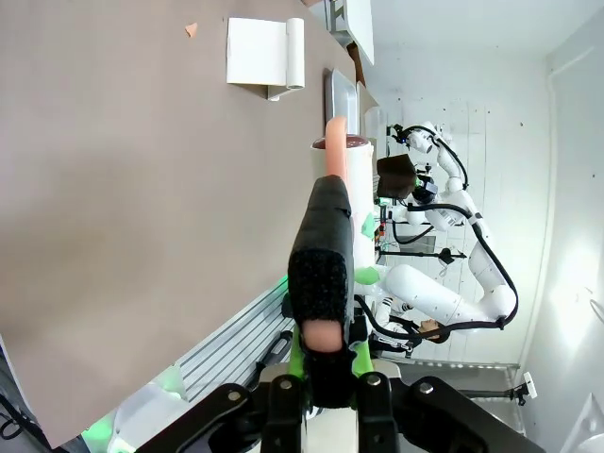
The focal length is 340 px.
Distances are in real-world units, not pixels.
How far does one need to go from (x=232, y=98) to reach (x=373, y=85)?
11.420 ft

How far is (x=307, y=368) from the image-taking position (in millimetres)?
112

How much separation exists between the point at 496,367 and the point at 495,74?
344.5 cm

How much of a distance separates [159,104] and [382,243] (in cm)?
257.9

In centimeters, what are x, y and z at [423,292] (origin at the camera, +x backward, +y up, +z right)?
(-97.2, -18.1, 36.5)

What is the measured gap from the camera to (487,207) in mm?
3290

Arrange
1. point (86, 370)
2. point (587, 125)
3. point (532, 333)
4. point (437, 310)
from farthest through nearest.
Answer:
point (532, 333)
point (587, 125)
point (437, 310)
point (86, 370)

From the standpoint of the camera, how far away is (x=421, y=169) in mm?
1188

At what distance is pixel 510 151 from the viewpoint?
10.171ft

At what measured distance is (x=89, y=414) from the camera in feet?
0.80

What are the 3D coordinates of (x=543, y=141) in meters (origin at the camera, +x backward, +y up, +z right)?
(-2.941, 0.974, 2.595)

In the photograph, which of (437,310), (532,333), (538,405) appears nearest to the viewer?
(437,310)

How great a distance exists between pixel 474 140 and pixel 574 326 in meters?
2.14

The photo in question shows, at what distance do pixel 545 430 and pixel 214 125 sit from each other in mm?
3754

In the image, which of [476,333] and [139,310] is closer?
[139,310]

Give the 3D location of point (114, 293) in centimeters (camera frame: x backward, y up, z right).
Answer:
(-28.5, -5.8, -17.6)

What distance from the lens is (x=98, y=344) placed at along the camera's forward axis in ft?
0.87

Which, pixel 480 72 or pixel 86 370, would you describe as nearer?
pixel 86 370

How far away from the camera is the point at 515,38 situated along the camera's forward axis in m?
2.58

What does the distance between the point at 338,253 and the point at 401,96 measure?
378.0 centimetres

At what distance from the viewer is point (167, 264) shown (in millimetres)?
356

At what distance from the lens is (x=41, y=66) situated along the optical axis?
187mm
